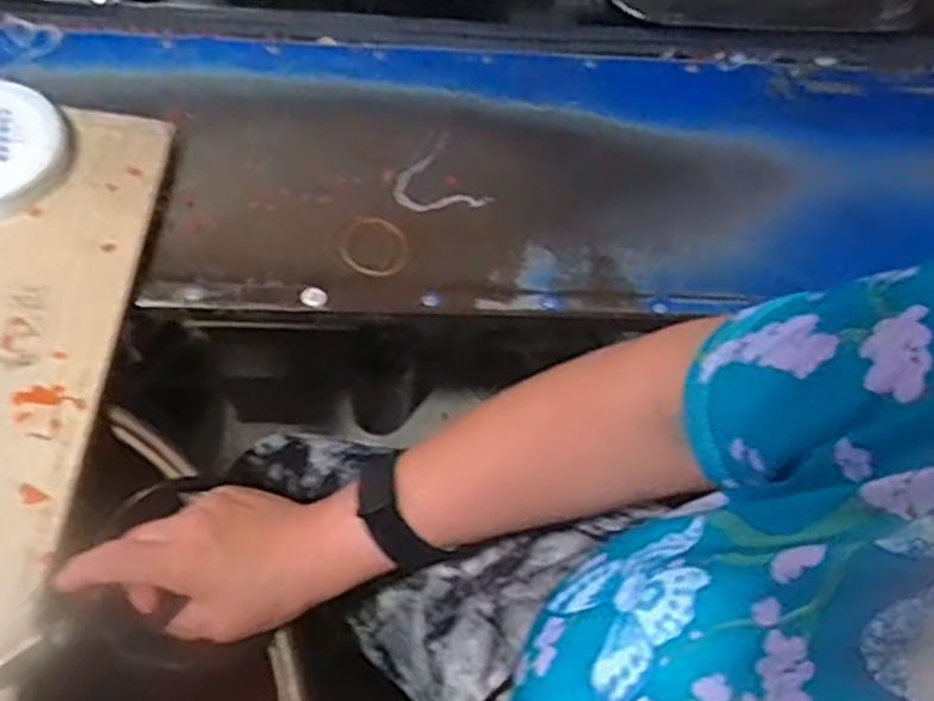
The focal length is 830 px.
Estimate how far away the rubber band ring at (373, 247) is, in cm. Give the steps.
Endpoints: (337, 247), (408, 247)
Real size ≈ 5.0 cm
Size in the image = 408 - 337 = 71 px
Depth = focal length × real size / size in the image = 830 × 5.0 / 71 = 58.5 cm
